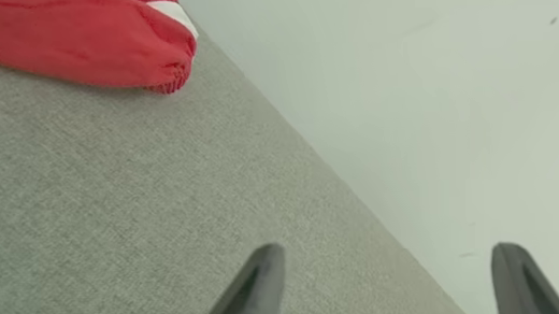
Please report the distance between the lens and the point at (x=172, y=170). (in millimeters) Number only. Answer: 256
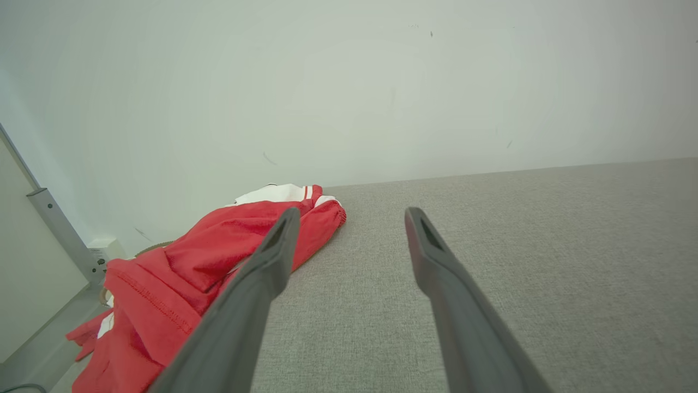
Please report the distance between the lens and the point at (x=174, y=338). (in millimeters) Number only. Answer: 204
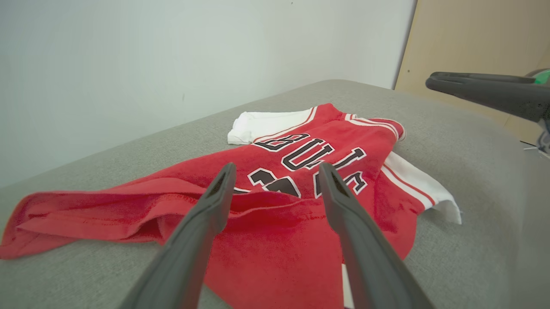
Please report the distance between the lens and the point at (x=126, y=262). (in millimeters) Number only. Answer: 155
